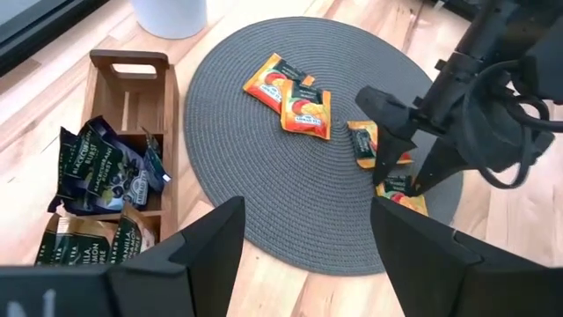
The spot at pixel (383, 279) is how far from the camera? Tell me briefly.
It's 301 mm away.
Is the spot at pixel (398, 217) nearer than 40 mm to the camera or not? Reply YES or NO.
NO
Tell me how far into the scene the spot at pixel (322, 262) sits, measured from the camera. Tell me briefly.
The camera is 294 mm from the spot at pixel (322, 262).
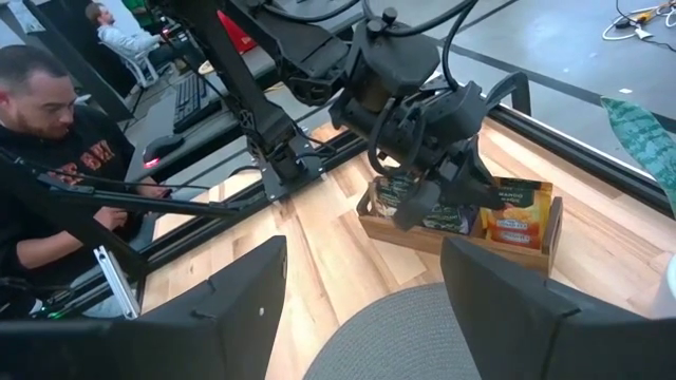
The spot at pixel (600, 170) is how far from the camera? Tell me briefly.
It's 432 mm away.
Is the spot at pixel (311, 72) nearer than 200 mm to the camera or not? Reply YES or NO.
NO
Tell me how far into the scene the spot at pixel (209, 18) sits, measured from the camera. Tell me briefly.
The camera is 474 mm from the spot at pixel (209, 18).
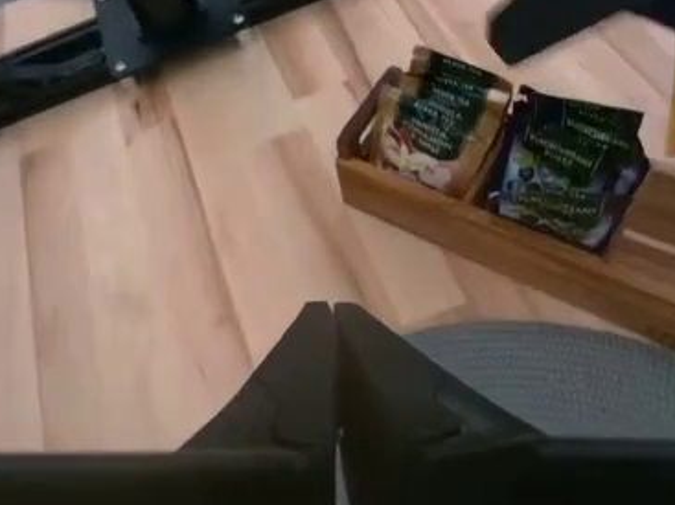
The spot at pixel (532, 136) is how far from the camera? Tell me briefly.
It's 331 mm away.
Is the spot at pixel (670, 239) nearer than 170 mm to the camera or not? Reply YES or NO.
NO
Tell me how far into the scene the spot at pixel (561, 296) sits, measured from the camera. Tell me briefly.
The camera is 355 mm from the spot at pixel (561, 296).
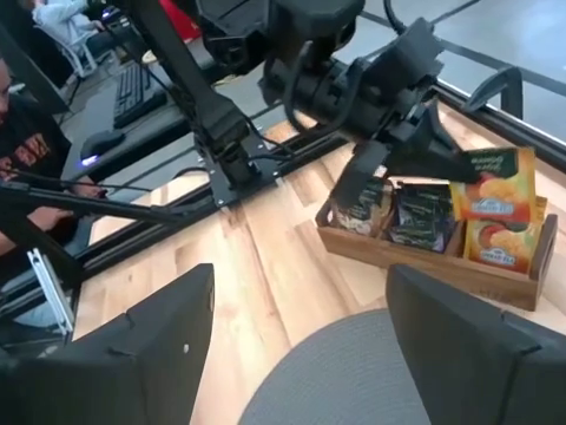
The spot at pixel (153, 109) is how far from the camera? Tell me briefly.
It's 982 mm away.
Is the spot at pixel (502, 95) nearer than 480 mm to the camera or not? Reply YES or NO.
NO
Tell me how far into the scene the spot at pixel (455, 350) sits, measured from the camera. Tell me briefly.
The camera is 76 mm from the spot at pixel (455, 350).
